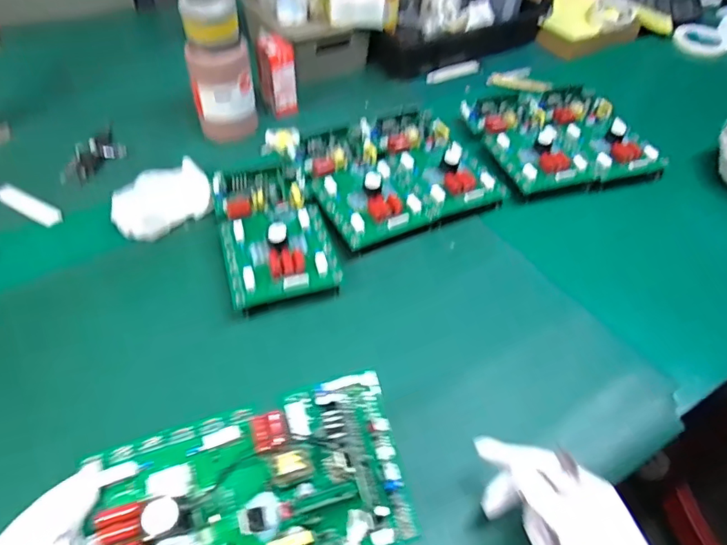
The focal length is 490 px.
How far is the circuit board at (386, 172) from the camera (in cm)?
69.6
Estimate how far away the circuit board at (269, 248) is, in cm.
59.3
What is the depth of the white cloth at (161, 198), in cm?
65.7
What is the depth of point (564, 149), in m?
0.748
